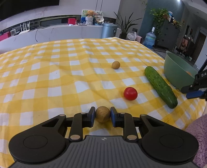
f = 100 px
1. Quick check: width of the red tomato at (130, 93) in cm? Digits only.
3.2
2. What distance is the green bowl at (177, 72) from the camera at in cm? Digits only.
23.9
